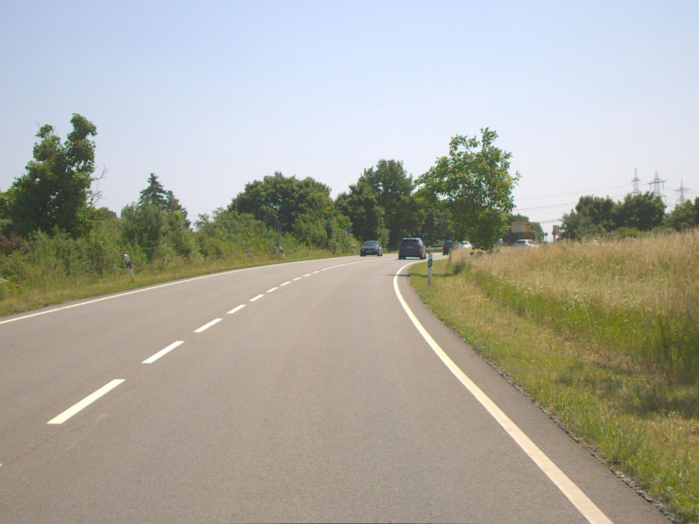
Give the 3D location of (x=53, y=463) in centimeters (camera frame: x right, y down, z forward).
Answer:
(-194, 132, 981)

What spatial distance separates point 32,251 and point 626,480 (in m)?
37.0

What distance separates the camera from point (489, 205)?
6154 cm

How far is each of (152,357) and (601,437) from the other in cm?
809

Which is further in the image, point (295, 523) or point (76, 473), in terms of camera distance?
point (76, 473)

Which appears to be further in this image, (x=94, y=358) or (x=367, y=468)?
(x=94, y=358)

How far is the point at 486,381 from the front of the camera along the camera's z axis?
1588 cm

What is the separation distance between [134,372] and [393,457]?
6.70m

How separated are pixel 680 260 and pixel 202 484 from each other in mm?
22927

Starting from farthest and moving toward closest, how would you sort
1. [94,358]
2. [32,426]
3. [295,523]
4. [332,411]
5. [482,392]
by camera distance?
1. [94,358]
2. [482,392]
3. [332,411]
4. [32,426]
5. [295,523]

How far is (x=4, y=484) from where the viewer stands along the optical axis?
8.97 metres

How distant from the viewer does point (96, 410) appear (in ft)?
42.1

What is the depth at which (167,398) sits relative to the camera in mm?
13725

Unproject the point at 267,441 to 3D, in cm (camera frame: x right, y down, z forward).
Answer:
(-60, 130, 1091)

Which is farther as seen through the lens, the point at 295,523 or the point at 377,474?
the point at 377,474

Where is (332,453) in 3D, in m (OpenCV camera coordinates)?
(-0.12, 1.34, 10.56)

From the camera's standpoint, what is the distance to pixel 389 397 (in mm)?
14106

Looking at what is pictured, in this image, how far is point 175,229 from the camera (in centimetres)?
6438

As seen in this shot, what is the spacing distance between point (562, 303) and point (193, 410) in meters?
15.5

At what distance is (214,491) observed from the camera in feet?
29.1

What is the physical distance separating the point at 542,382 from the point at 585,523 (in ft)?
24.9

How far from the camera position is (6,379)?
1532 centimetres

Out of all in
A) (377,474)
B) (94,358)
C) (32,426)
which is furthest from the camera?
(94,358)
